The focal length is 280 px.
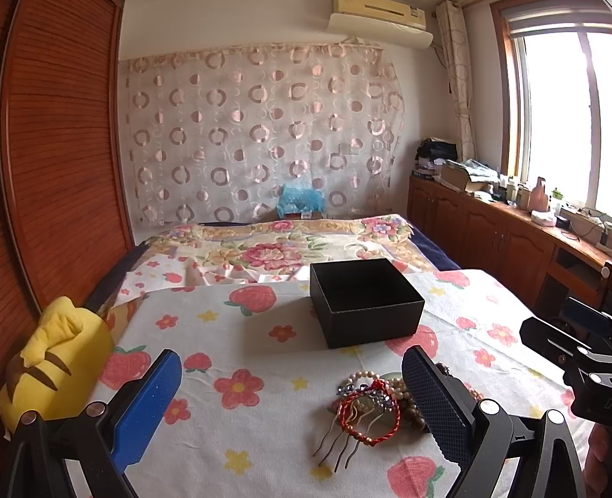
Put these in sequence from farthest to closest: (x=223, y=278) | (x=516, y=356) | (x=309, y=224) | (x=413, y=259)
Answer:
(x=309, y=224), (x=413, y=259), (x=223, y=278), (x=516, y=356)

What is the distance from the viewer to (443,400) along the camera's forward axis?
0.070m

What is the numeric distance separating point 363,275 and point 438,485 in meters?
0.318

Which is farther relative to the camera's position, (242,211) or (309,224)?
(242,211)

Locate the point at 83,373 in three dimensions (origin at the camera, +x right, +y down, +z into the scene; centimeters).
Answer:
(-46.2, 24.7, 38.9)

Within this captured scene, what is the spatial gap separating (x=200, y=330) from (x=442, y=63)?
2779 mm

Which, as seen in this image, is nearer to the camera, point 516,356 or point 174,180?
point 516,356

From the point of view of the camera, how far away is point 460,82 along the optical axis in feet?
5.426

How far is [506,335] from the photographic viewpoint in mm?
322

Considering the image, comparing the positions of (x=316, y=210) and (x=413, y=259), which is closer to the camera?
(x=413, y=259)

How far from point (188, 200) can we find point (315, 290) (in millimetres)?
1972

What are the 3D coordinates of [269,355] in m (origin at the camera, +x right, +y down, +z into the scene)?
(-0.044, 0.127, 0.312)

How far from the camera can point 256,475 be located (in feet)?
0.560

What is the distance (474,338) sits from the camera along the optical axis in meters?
0.328

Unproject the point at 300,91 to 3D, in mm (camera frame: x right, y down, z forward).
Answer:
(-27, -1218, 1885)

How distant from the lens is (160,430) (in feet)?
0.650

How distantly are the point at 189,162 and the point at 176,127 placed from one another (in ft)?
1.017

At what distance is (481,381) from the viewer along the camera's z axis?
10.03 inches

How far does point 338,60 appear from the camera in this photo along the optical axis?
5.929ft

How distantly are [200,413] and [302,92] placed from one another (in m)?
2.160

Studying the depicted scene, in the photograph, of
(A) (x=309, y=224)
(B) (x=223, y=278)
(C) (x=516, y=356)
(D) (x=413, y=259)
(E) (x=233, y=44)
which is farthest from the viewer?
(E) (x=233, y=44)

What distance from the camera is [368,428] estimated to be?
0.212 m

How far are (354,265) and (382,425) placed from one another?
246mm
